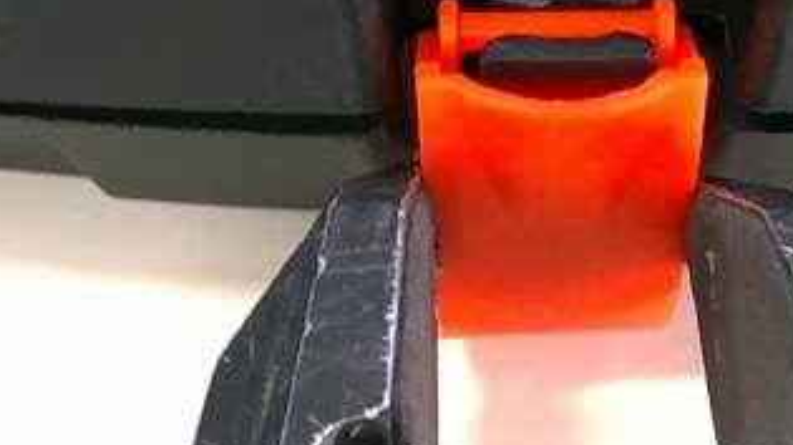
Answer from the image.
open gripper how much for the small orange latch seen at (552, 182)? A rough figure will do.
About 3 centimetres, judging by the image.
